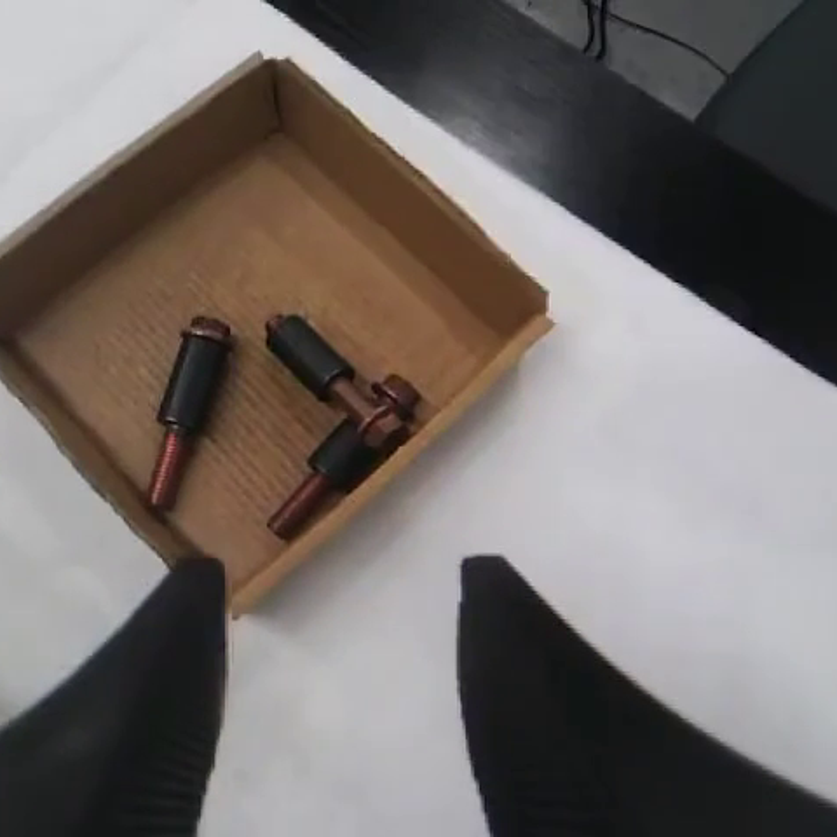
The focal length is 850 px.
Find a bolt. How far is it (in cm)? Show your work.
Position in the image: (206, 340)
Edge pixels: (155, 507), (213, 319)
Size in the image = sqrt((213 - 155)^2 + (507 - 319)^2) = 197 px
Physical size: about 7.2 cm
Distance = focal length * physical size / size in the image = 850 * 7.2 / 197 = 31.1 cm
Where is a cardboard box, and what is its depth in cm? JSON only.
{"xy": [260, 204], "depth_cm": 35.1}
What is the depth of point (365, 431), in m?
0.29
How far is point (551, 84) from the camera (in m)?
0.38
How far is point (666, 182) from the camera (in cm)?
36.2
